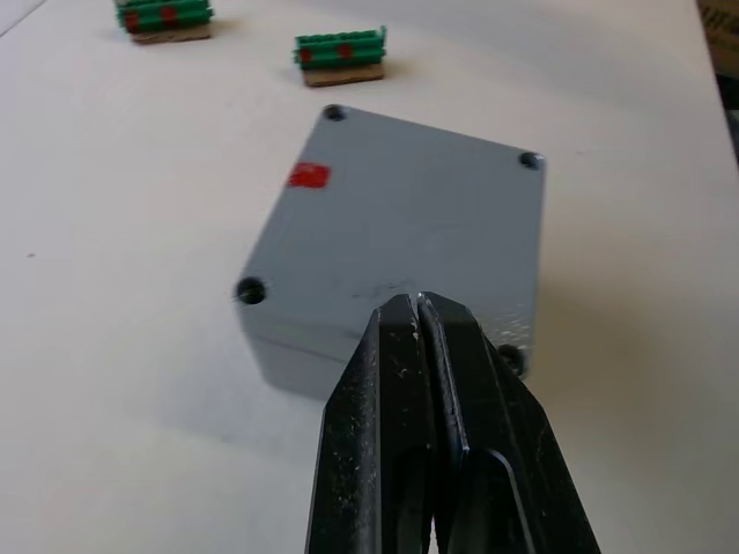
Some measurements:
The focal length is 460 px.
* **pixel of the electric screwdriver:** Not in the image
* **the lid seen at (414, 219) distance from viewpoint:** 12 cm
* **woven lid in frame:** No
